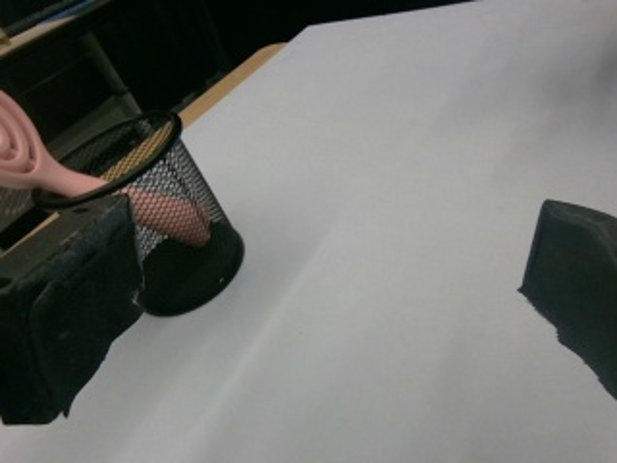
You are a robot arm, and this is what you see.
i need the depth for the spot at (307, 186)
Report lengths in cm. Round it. 32
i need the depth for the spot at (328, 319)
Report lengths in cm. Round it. 22
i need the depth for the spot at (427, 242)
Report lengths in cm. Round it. 24
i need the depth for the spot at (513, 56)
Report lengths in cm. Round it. 37
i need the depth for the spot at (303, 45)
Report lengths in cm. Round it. 57
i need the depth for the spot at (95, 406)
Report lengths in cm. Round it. 23
